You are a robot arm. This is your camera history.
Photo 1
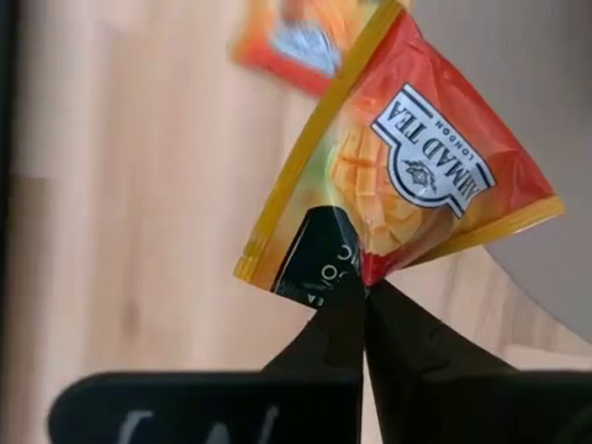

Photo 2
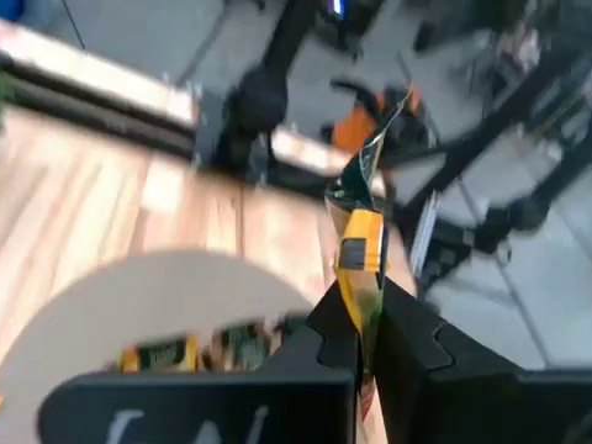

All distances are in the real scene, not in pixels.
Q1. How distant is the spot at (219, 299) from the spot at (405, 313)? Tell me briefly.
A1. Around 452 millimeters.

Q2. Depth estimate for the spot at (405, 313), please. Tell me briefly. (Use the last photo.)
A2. The camera is 78 millimeters from the spot at (405, 313).

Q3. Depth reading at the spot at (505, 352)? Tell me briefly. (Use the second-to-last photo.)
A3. 179 millimeters or so.

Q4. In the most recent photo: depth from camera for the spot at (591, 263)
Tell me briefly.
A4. Close to 3511 millimeters.

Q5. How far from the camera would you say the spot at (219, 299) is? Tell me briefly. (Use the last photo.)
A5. The depth is 508 millimeters.

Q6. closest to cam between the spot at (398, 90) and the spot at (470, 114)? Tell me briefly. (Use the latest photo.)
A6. Should be the spot at (398, 90).

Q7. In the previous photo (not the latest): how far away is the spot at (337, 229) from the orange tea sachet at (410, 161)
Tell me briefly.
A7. That's roughly 24 millimeters.

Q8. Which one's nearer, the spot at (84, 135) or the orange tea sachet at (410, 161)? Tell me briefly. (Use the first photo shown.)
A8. the orange tea sachet at (410, 161)

